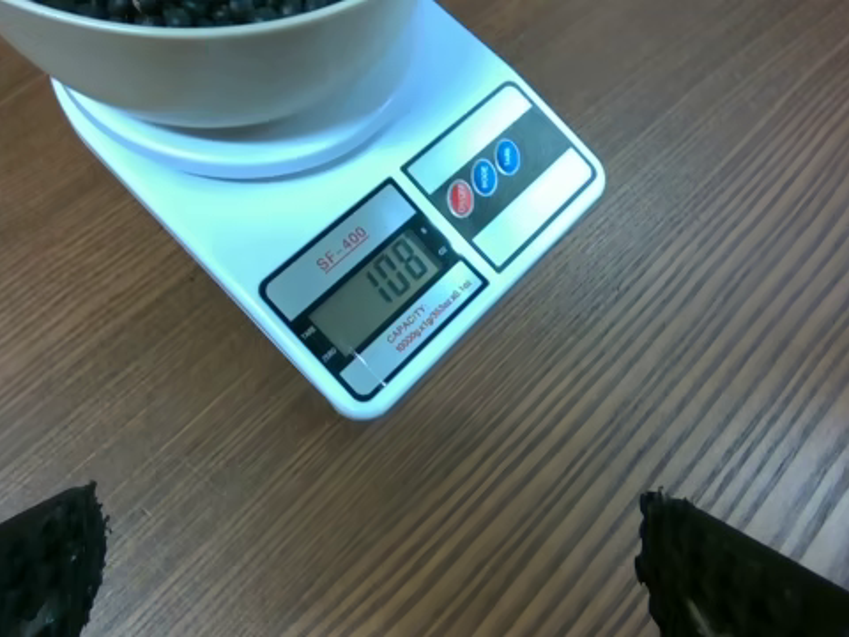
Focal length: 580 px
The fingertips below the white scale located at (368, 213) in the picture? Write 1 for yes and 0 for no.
1
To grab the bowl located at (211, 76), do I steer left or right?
Left
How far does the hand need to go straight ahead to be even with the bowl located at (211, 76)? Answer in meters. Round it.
0.09 m
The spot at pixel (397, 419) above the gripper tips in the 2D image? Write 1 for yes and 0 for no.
1
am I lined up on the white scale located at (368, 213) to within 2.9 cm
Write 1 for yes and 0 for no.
1
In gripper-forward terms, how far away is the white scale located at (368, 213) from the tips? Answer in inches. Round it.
5 in
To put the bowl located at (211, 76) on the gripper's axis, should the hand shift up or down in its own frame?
Up
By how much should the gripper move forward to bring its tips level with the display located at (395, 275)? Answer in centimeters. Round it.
13 cm
